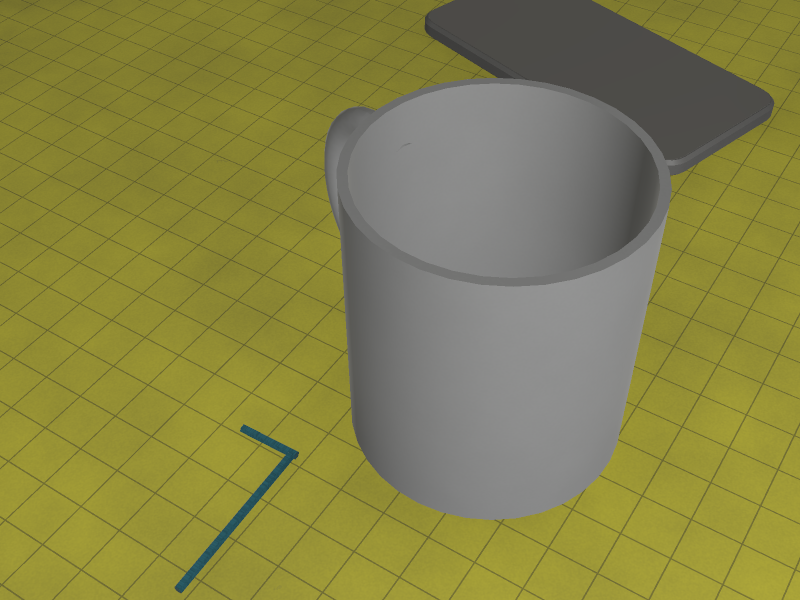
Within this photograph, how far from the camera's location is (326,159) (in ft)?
1.16

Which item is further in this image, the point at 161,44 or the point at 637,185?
the point at 161,44

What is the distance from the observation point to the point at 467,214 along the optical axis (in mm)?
351

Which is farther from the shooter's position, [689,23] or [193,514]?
[689,23]

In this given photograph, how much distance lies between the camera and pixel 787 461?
1.111 feet

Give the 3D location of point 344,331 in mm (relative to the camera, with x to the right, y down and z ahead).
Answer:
(-20, 11, 381)

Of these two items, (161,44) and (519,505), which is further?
(161,44)

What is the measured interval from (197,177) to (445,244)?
13.5 centimetres

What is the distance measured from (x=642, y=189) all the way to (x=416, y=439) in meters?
0.10

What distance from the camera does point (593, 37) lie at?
0.50 meters

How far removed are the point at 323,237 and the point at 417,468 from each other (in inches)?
5.09

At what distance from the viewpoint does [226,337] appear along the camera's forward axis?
0.38 meters

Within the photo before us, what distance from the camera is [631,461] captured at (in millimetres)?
339

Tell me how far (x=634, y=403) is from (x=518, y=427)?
7.8cm

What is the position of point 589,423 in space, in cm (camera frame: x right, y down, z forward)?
(5.4, 3.5, 30.5)

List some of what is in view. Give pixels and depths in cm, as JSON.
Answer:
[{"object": "phone", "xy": [608, 69], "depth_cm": 48.3}, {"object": "hex key", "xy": [245, 507], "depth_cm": 32.5}]

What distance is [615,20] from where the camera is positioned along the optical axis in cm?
51.3

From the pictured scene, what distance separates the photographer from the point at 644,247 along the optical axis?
0.27m
